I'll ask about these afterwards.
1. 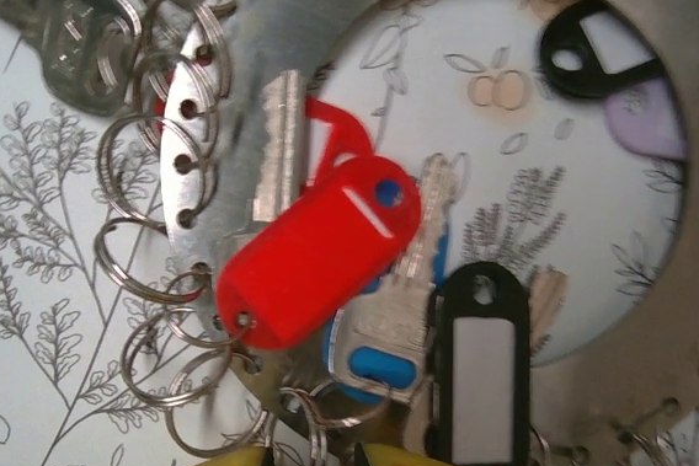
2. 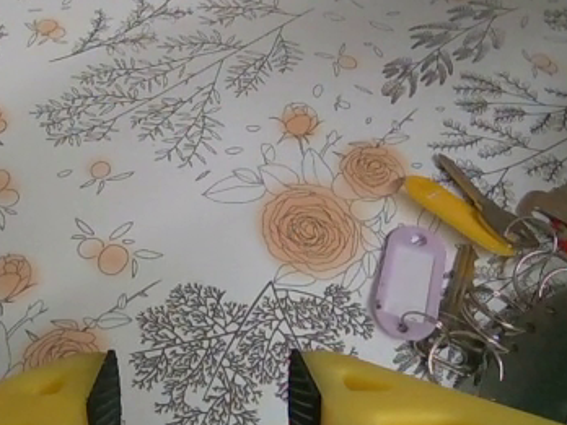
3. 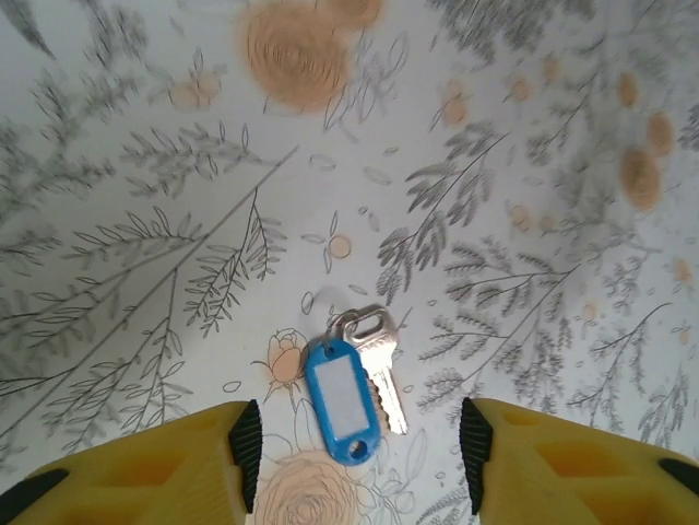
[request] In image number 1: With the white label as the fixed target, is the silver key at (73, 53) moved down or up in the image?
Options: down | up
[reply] down
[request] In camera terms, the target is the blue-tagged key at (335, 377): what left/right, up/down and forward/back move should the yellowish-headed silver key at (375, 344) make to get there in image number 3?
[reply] 15 mm to the left; 11 mm down; 10 mm back
